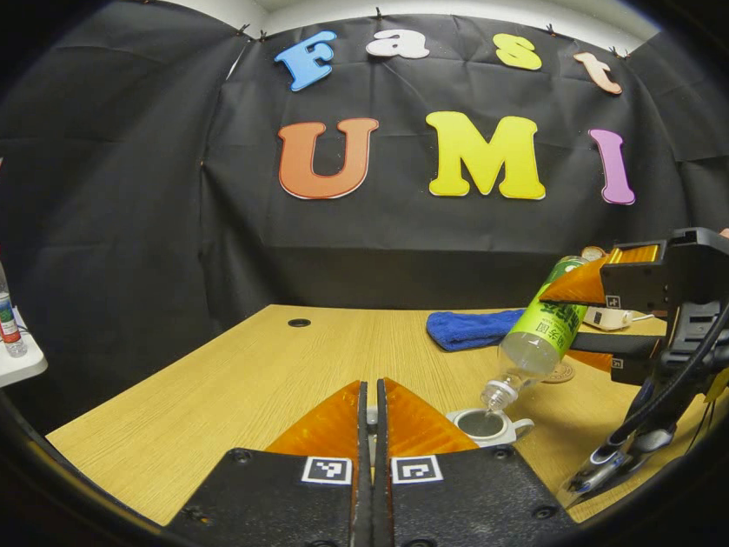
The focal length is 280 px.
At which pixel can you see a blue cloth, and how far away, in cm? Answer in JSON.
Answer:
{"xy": [469, 329], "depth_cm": 47.1}

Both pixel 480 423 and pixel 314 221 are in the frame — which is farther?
pixel 314 221

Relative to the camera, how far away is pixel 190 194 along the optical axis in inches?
28.13

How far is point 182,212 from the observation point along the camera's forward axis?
0.693 meters

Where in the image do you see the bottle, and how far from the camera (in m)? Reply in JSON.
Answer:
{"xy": [547, 327], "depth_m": 0.183}

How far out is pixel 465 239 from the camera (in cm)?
67.7

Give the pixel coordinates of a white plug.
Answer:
(608, 317)

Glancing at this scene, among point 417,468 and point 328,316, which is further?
point 328,316

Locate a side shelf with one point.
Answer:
(9,366)

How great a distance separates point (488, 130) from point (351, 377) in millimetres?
776

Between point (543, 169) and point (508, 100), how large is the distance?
0.904ft

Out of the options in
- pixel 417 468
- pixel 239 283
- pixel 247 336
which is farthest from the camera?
pixel 239 283

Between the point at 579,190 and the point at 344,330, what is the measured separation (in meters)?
0.786

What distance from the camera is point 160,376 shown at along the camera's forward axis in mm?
305

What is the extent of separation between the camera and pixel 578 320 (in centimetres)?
18.7

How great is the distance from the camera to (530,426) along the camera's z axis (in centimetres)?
17.9

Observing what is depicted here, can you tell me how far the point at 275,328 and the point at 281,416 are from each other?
1.079 ft

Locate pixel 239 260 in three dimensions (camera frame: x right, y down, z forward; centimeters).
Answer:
(-38.4, -4.4, 79.1)

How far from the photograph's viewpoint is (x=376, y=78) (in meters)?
0.677

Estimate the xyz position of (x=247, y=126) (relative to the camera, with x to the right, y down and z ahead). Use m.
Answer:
(-0.387, -0.543, 0.732)

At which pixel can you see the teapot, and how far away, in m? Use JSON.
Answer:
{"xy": [487, 425], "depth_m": 0.190}

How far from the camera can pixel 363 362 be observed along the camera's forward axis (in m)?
0.427
